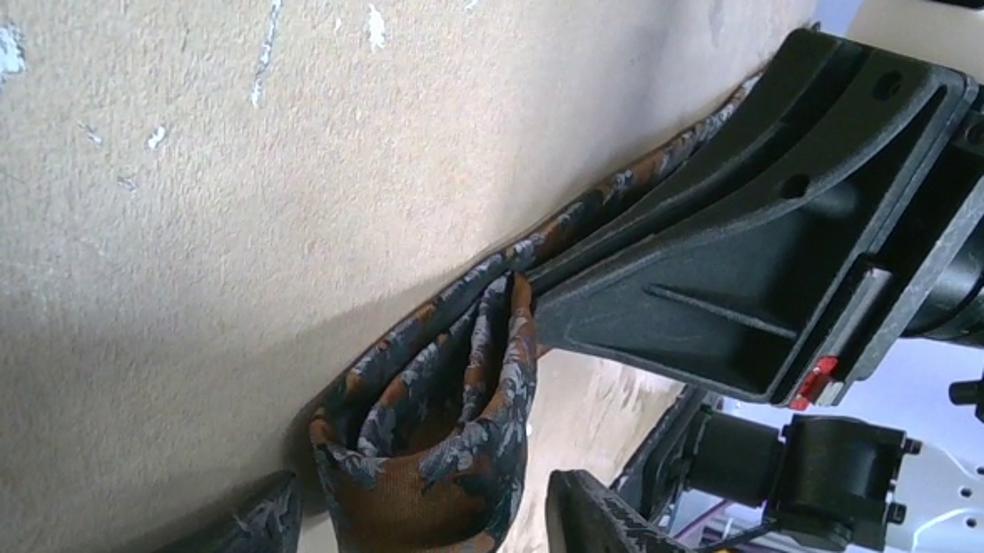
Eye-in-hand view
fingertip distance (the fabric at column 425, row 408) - 2.0 centimeters
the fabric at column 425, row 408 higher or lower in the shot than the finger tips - higher
